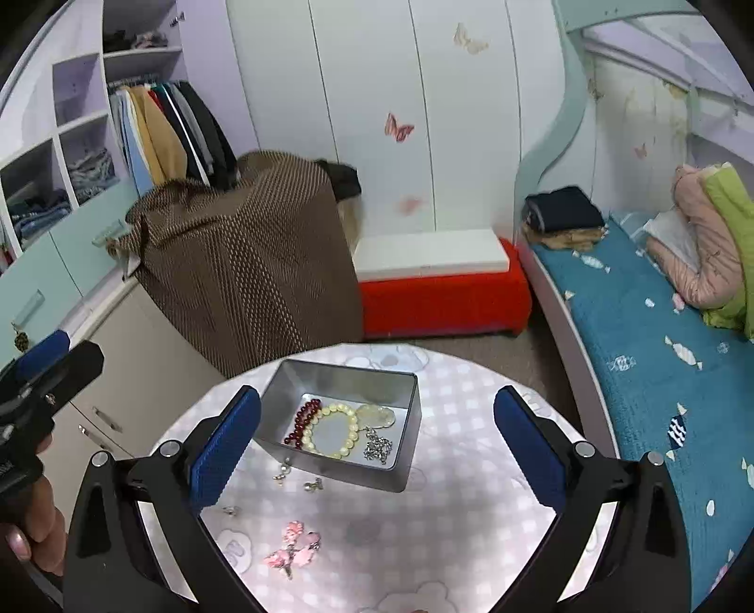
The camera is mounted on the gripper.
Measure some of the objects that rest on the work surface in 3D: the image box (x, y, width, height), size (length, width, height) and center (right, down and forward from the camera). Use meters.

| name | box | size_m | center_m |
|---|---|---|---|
| gray rectangular box | [254, 359, 167, 133] | [0.151, 0.102, 0.066] | [-0.037, 0.113, 0.258] |

